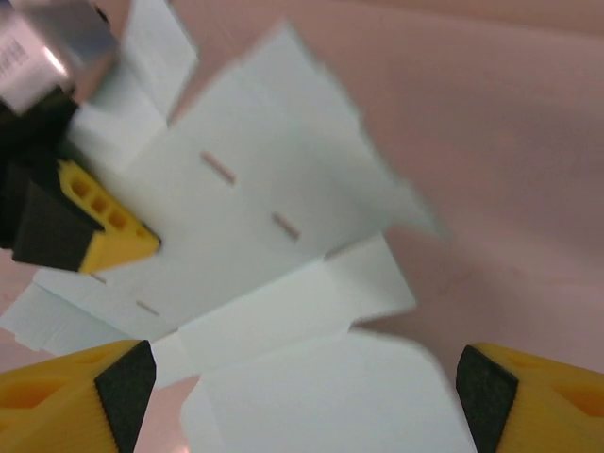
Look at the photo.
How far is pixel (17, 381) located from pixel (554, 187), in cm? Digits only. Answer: 34.1
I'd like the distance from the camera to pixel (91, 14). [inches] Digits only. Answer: 6.0
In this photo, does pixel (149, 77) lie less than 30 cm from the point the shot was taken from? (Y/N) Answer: Y
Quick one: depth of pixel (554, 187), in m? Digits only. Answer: 0.289
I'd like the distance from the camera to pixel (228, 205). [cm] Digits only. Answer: 18.5
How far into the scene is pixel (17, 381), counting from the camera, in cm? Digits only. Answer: 7.0
